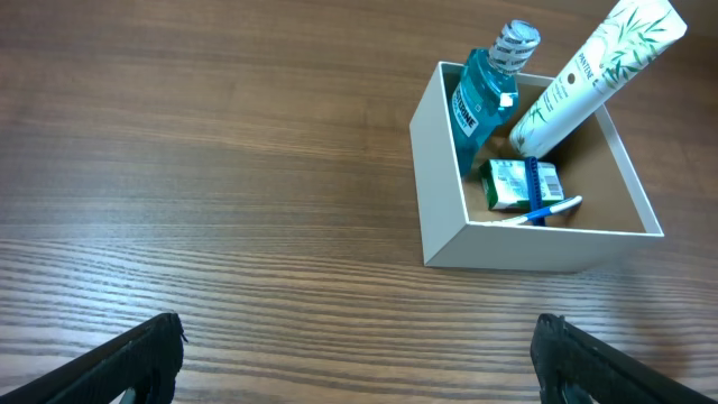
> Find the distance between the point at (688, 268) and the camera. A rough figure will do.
43 centimetres.
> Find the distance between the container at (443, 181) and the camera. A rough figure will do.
33 centimetres.
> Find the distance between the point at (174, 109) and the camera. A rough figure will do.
41 centimetres.
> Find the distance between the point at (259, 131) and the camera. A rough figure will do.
41 centimetres.
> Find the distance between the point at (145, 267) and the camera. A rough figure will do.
32 centimetres.
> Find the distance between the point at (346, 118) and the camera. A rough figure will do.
44 centimetres.
